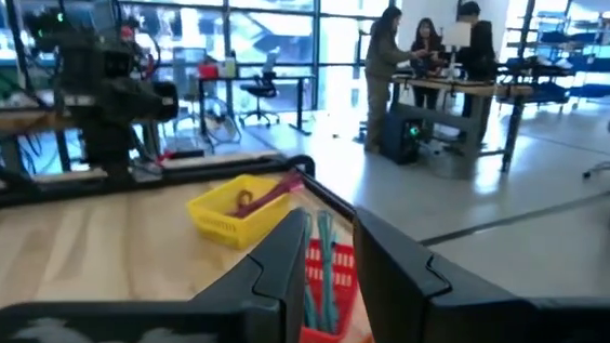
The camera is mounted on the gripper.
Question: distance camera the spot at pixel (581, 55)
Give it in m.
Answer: It's about 4.60 metres away.

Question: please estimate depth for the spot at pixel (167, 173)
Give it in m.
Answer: It's about 0.75 metres away.

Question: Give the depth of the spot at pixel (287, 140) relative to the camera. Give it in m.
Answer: Looks like 4.29 metres.

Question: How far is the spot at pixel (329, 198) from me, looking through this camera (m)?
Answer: About 0.67 metres.

